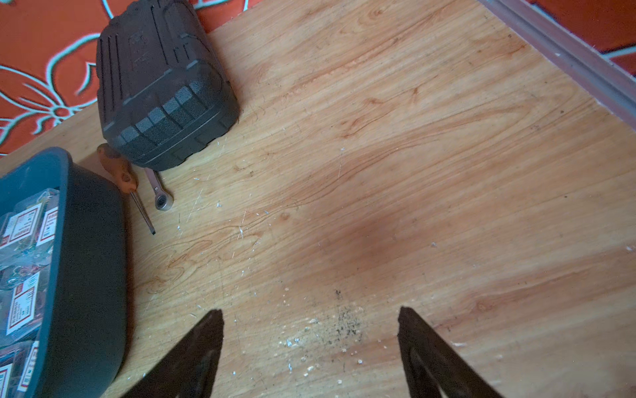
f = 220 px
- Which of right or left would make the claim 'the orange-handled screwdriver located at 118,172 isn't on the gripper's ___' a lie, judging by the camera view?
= left
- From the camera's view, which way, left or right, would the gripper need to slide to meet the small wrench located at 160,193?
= left
